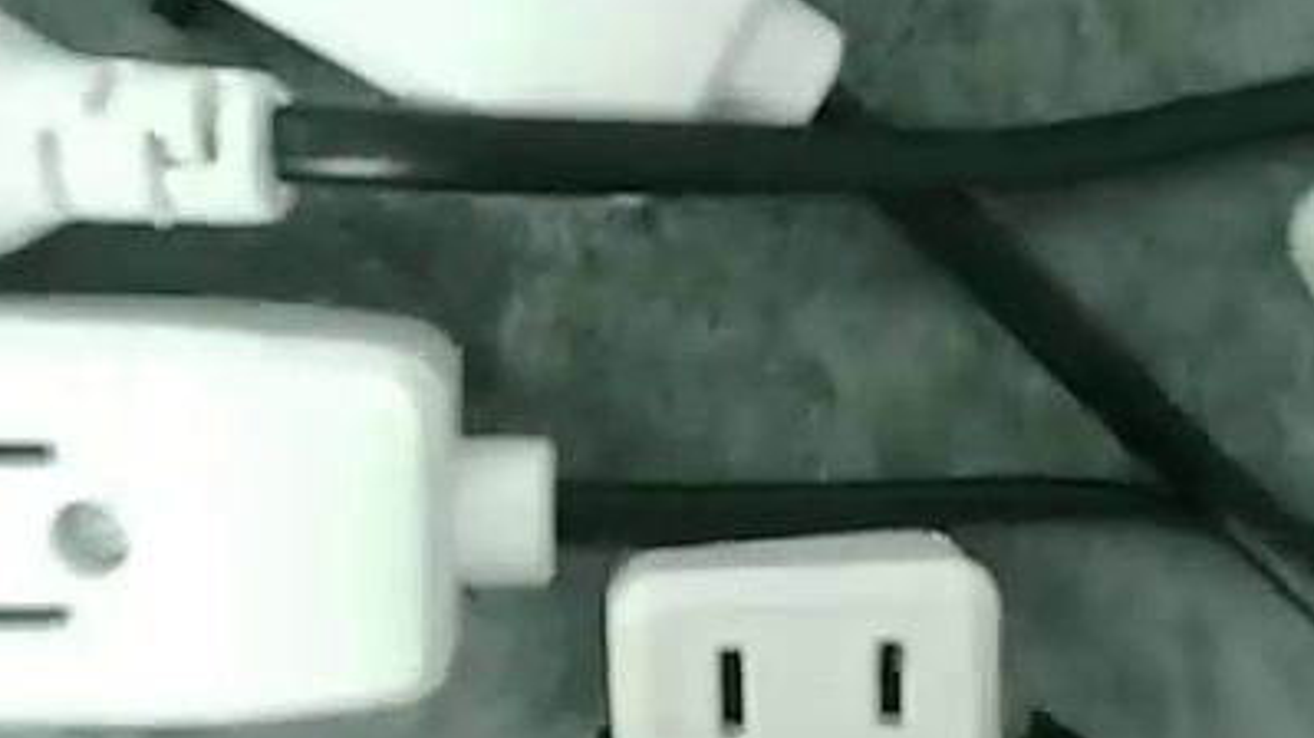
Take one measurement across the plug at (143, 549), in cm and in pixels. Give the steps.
Actual span ≈ 3.1 cm
Edges: (143, 301), (143, 723)
Apparent span = 723 - 301 = 422 px
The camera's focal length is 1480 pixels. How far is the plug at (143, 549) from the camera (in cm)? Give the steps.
Distance = focal length · actual span / apparent span = 1480 · 3.1 / 422 = 10.9 cm
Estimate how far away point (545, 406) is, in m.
0.126
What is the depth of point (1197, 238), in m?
0.129
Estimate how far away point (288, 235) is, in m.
0.120
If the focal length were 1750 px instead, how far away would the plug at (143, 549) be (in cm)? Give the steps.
Distance = focal length · actual span / apparent span = 1750 · 3.1 / 422 = 12.9 cm
